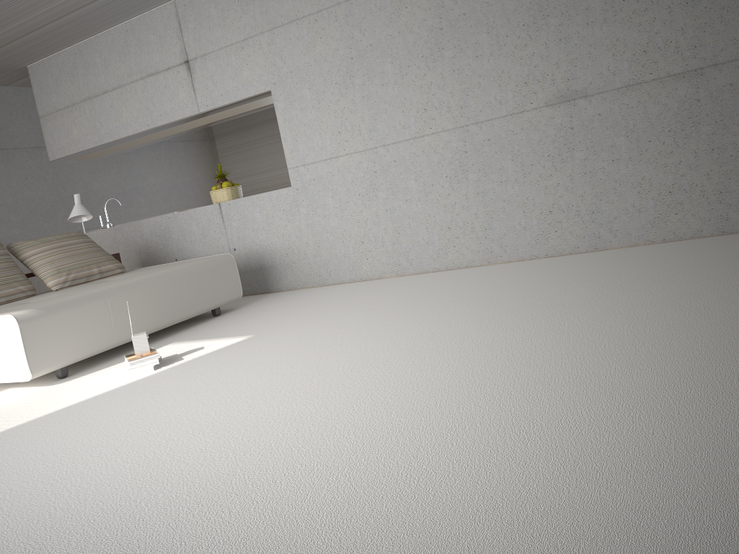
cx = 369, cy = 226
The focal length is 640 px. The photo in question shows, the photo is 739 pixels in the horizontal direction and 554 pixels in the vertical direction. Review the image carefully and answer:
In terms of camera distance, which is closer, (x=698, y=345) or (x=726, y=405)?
(x=726, y=405)

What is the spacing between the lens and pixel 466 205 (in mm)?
5412

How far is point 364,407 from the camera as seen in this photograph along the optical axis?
2500 mm

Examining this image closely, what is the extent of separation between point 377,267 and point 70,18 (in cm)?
402

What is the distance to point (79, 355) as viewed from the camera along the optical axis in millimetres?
4361

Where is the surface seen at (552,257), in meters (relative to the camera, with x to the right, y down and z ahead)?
(1.47, 0.25, 5.12)

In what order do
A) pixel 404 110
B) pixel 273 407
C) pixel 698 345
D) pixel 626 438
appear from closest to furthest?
pixel 626 438
pixel 698 345
pixel 273 407
pixel 404 110

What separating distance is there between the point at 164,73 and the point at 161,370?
152 inches

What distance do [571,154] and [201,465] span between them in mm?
3729

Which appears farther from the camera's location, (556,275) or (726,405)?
(556,275)

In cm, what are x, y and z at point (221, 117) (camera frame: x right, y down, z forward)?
(-166, -122, 715)

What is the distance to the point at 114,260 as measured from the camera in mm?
6165

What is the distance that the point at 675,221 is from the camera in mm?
4679

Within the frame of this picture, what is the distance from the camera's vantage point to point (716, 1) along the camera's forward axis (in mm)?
4356

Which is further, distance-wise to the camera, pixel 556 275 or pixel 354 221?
pixel 354 221

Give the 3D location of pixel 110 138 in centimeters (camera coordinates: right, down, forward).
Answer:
(-295, -100, 728)

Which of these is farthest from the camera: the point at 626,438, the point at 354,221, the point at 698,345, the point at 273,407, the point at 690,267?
the point at 354,221

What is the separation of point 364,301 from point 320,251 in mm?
1420

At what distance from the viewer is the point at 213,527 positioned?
1.78 meters

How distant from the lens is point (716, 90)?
14.5 feet

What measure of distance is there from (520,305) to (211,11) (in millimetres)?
4466

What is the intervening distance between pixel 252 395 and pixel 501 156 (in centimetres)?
307

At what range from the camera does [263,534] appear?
1.68m
